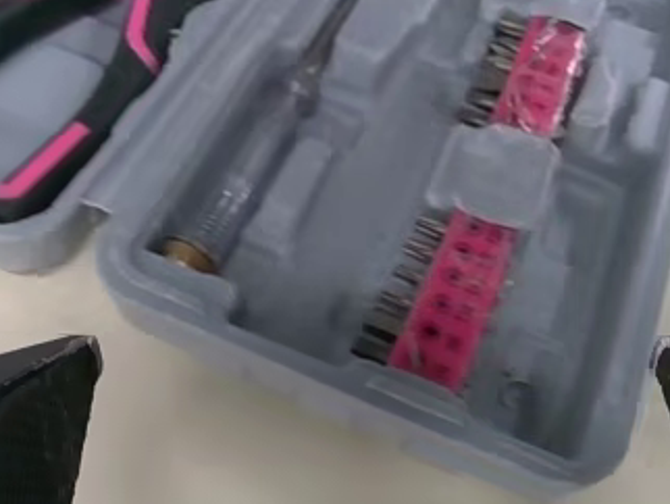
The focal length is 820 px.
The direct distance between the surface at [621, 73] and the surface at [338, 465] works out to 0.14 metres.
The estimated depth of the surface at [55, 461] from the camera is 0.08 metres.
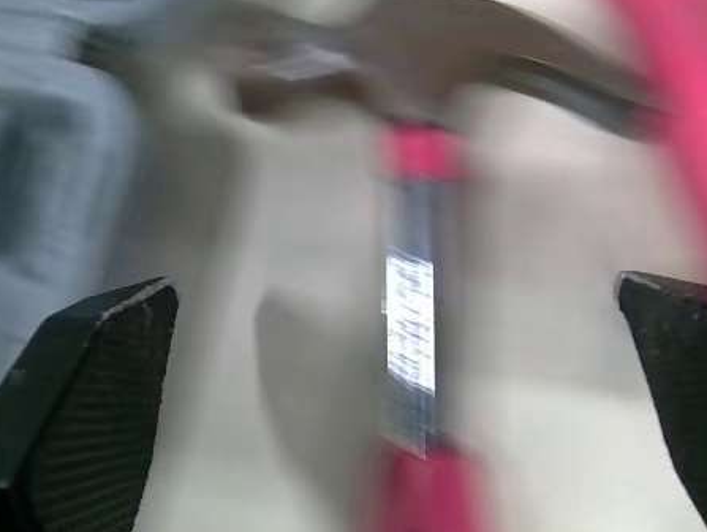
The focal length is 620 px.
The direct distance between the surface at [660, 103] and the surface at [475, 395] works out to 0.05 metres.
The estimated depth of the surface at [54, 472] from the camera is 0.06 metres.
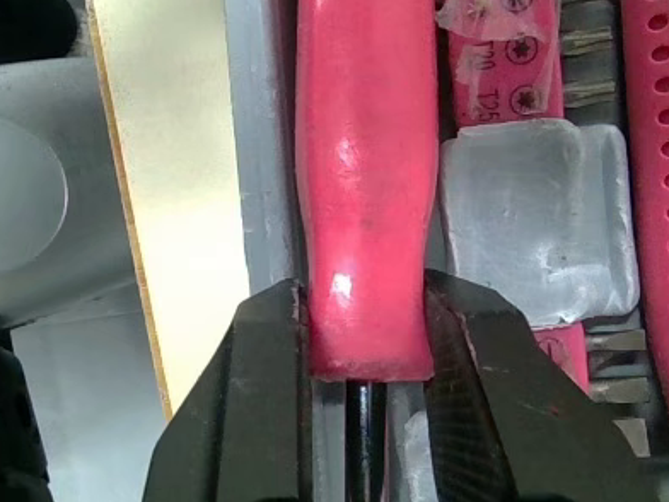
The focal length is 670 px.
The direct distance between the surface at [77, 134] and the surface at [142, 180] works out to 0.11 metres.
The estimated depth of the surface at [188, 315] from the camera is 0.13 metres.
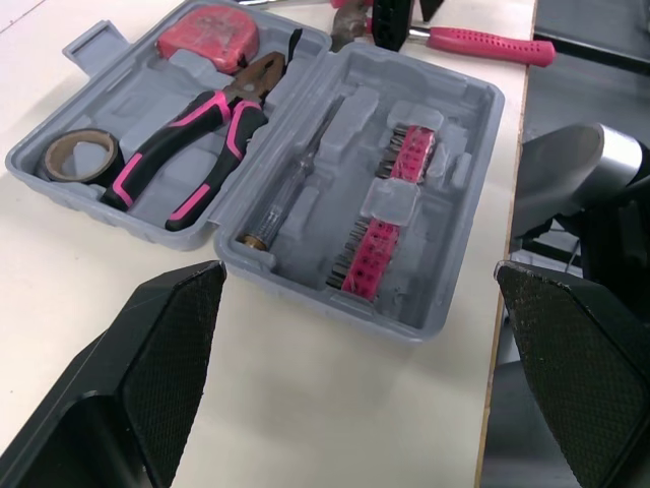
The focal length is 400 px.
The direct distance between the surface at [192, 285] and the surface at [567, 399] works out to 0.07 metres.
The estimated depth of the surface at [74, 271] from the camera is 0.20 metres.
